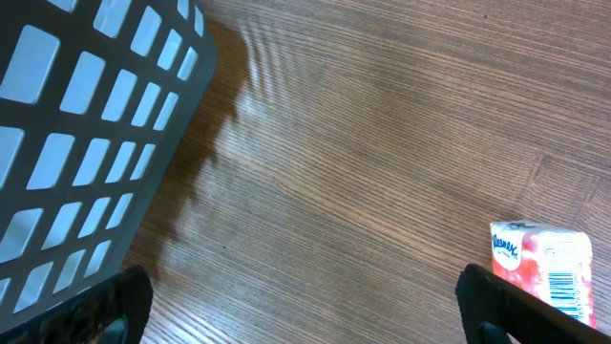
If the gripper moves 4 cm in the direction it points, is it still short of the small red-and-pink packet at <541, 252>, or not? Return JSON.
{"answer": true}

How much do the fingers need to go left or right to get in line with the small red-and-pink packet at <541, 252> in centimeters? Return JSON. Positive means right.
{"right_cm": 12.5}

